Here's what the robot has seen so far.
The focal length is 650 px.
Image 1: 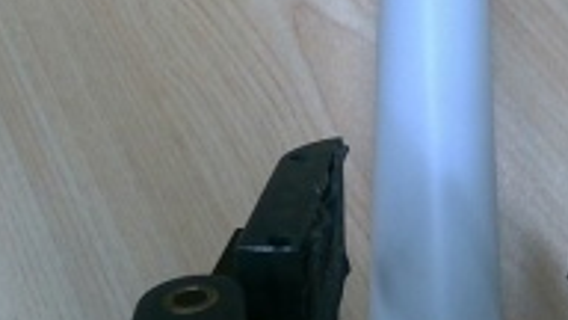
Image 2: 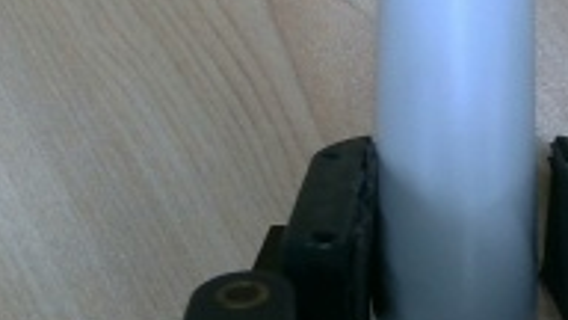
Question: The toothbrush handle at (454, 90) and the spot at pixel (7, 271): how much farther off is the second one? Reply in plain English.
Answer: Measured from the camera, the spot at pixel (7, 271) sits behind the toothbrush handle at (454, 90) by 4.6 cm.

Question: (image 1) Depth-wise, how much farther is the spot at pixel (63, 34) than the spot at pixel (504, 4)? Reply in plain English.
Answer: Along the optical axis, the spot at pixel (63, 34) lies beyond the spot at pixel (504, 4) by 3.0 cm.

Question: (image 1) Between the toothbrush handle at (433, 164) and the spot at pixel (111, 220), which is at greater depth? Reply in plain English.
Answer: From the camera's viewpoint, the farther of the toothbrush handle at (433, 164) and the spot at pixel (111, 220) is the spot at pixel (111, 220).

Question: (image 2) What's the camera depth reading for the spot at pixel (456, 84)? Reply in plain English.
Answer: Seen from the camera, the spot at pixel (456, 84) lies at a depth of 8.3 cm.

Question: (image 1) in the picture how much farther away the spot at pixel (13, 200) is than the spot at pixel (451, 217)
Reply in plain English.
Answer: From the camera, the spot at pixel (13, 200) is more distant than the spot at pixel (451, 217) by 4.4 cm.

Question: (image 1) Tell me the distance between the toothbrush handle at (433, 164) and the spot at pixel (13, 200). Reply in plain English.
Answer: In the real scene, the toothbrush handle at (433, 164) and the spot at pixel (13, 200) are separated by 10.0 cm, point to point.

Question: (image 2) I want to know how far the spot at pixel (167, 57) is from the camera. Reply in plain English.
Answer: The camera is separated from the spot at pixel (167, 57) by 12.3 cm.

